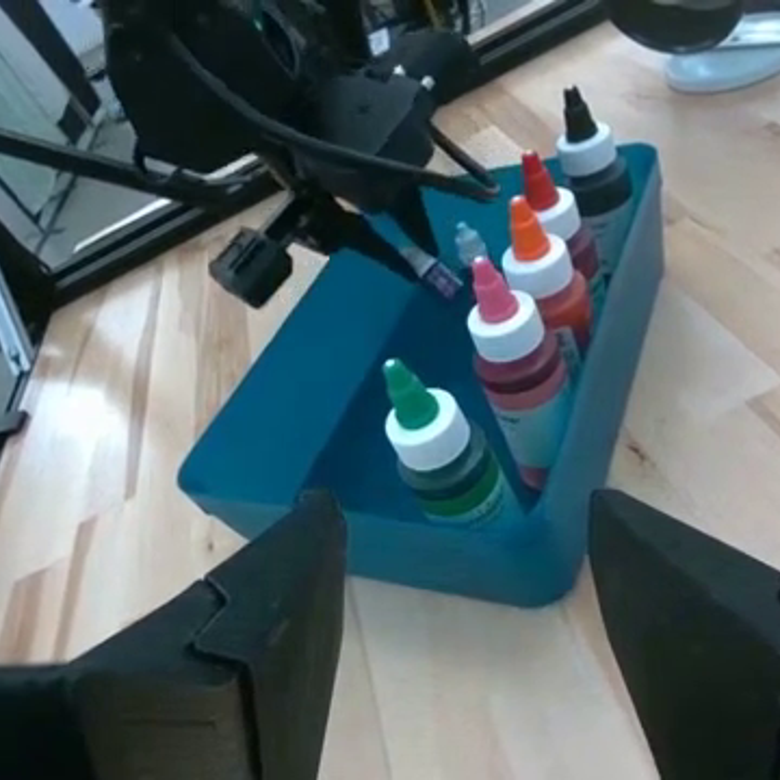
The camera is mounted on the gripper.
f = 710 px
Swinging the camera to the left, is the bottle at (521, 369) lost from view later or earlier than the middle of the current shot?
Answer:
earlier
Where would you grab the bottle at (521, 369), its right or left side, to pull it out toward the nearest side edge of the image?
Answer:
right
